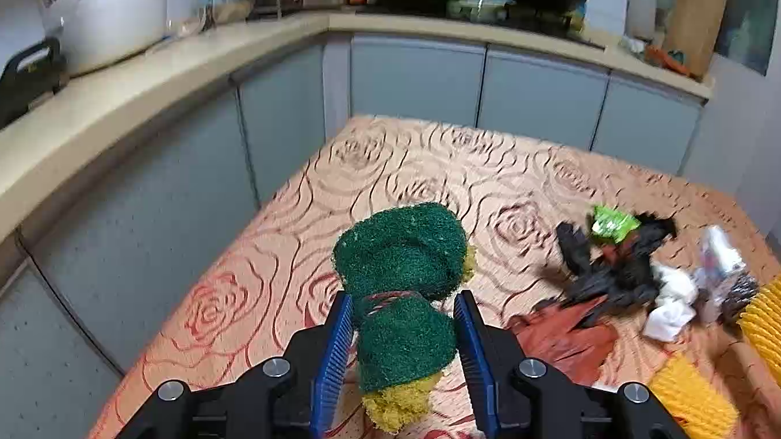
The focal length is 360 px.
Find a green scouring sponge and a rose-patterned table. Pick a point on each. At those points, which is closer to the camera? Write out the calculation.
Green scouring sponge: at (401, 345), depth ≈ 10.1 cm
Rose-patterned table: at (389, 161), depth ≈ 40.1 cm
Comparison: 10.1 < 40.1
Closer: green scouring sponge
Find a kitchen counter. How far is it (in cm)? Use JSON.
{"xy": [113, 103], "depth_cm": 27.6}
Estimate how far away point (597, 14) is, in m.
1.131
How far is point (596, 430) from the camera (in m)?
0.060
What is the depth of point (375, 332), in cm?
10.5
